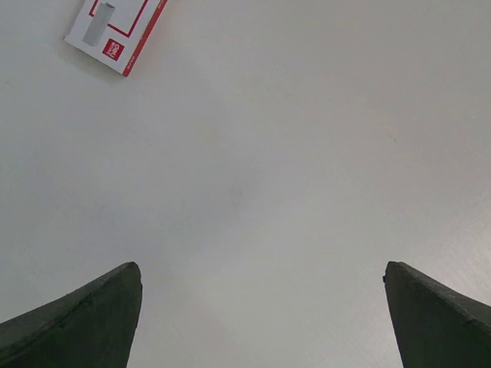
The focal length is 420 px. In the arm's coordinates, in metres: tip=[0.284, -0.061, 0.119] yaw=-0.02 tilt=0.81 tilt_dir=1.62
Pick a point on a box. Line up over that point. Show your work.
Box: at (115, 21)
Going straight down, the gripper lands at: (277, 238)
Error right in the image: about -0.094 m
Error up in the image: about 0.128 m
Image right, in the arm's axes = (cos(yaw), sin(yaw)) = (cos(-0.02), sin(-0.02)) = (1.000, -0.020)
Image up, in the arm's axes = (-sin(yaw), cos(yaw)) = (0.020, 1.000)
Move = error right * image right + error up * image up = -0.094 * (1.000, -0.020) + 0.128 * (0.020, 1.000) = (-0.091, 0.130) m
Goal = tip + move = (0.284, -0.061) + (-0.091, 0.130) = (0.193, 0.069) m
Length of the move = sqrt((-0.091)^2 + 0.130^2) = 0.159 m
Lined up to begin with (within 0.02 m)? 0.159 >= 0.02, so no
